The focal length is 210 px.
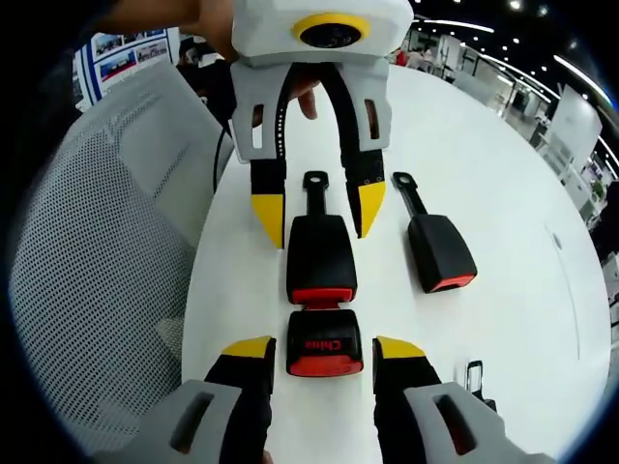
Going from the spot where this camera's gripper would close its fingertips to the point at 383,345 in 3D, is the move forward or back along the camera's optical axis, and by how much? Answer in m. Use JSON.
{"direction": "back", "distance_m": 0.035}

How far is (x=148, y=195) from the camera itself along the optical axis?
16.3cm

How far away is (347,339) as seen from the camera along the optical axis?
0.12 m

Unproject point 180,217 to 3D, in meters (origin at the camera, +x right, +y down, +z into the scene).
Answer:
(-0.159, -0.024, 0.201)

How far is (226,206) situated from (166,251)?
8.8 cm

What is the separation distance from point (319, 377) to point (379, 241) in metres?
0.14

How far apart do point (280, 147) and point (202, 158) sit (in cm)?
19.3

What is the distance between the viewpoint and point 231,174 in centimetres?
25.4

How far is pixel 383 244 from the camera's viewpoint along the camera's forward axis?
0.19 metres

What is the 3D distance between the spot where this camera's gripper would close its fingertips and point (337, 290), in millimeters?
32

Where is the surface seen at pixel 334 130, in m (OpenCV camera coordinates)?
(0.031, -0.188, 0.318)

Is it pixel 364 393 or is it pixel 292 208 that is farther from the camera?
pixel 292 208

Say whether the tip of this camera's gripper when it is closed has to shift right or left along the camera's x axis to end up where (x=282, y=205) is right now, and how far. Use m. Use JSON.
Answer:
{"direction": "left", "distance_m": 0.027}

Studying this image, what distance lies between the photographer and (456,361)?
12.8cm

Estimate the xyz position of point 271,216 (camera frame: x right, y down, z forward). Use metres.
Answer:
(-0.031, -0.016, 0.141)

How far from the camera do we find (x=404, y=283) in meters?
0.17

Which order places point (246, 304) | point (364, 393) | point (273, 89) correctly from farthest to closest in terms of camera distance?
point (246, 304) → point (364, 393) → point (273, 89)

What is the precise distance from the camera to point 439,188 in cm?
24.3

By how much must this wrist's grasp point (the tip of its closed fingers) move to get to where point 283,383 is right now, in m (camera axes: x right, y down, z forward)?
(-0.029, 0.048, 0.001)

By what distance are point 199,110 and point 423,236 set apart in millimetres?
345

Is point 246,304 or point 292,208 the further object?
point 292,208

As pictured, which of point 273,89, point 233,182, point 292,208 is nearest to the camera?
point 273,89

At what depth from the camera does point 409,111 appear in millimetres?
402

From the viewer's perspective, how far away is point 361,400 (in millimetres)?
118

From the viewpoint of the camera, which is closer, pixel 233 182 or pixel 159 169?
pixel 159 169

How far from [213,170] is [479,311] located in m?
0.37

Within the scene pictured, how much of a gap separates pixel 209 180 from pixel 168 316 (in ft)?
0.61
